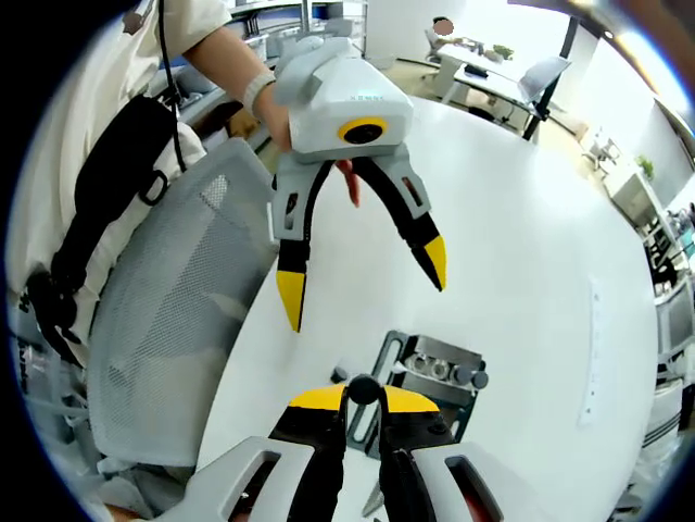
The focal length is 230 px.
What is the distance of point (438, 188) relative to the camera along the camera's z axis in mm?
369

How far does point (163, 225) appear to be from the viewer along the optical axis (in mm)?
197

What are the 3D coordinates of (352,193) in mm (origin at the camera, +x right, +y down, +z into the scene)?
(-6, -90, 237)

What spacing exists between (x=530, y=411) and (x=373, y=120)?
0.39 meters

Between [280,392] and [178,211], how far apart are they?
0.25 metres

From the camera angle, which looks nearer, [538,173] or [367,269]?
[367,269]

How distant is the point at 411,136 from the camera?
0.43 m

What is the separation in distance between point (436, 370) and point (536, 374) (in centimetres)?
19.8

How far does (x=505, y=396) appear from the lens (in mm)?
237

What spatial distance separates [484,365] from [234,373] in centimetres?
32.5

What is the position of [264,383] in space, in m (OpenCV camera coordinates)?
(-0.115, 0.131, 0.247)

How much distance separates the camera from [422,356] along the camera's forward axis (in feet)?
0.71

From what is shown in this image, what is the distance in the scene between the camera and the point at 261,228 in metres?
0.32

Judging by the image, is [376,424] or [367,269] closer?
[376,424]

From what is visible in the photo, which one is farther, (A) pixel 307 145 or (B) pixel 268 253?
(B) pixel 268 253

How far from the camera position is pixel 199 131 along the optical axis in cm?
104.3

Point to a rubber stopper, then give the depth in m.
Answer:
[363, 388], 0.118 m

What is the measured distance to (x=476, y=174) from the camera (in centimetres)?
39.3
